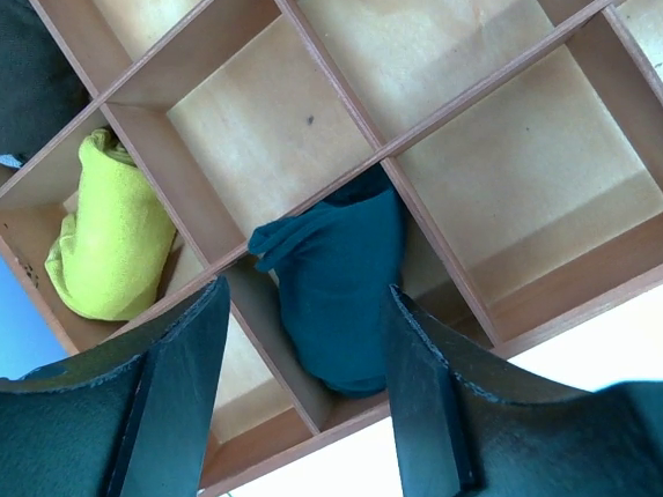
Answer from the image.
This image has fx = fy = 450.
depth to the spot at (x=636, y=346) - 20.1 centimetres
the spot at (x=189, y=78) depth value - 20.7 centimetres
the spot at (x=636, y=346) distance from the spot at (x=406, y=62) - 16.1 centimetres
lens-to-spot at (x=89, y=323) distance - 22.4 centimetres
